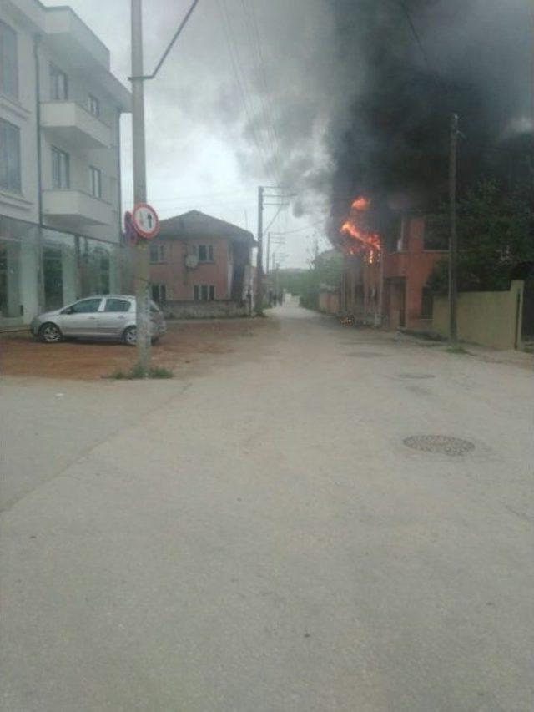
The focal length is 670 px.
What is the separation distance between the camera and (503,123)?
23609mm

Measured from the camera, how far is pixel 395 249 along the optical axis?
98.5 ft

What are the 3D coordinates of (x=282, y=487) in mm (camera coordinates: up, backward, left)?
(-1023, -5238, -121)

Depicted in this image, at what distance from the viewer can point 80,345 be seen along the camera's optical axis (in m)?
17.0

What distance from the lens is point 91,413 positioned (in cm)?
820

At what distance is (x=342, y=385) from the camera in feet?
36.2

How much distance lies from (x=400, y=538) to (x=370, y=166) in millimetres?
22042

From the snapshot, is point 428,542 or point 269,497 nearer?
point 428,542

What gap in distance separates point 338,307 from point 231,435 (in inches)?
1681

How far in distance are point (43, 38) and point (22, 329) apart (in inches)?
354

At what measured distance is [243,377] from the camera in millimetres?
11961

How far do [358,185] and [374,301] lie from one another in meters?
9.71

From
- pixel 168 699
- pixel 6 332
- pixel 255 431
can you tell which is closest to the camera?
pixel 168 699

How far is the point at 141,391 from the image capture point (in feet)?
32.8

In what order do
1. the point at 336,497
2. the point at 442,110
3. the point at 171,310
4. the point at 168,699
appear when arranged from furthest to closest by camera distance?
the point at 171,310 → the point at 442,110 → the point at 336,497 → the point at 168,699

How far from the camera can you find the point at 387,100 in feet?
75.3

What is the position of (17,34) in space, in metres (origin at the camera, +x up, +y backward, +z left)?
(9.26, -19.34, 7.18)

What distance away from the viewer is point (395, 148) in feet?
78.3

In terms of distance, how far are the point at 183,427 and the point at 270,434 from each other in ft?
3.34

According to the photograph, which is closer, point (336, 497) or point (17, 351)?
point (336, 497)

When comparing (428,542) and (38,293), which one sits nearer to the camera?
(428,542)

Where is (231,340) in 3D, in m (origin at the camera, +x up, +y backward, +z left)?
(0.49, -21.95, 1.16)

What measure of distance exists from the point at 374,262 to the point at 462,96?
12.1 m
